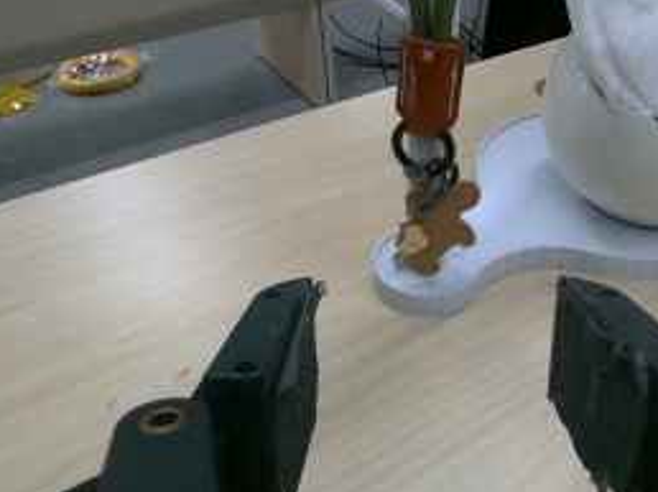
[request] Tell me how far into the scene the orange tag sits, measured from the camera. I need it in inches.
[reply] 8.0
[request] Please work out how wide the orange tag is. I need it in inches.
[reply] 0.9
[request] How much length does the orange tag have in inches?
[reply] 1.5
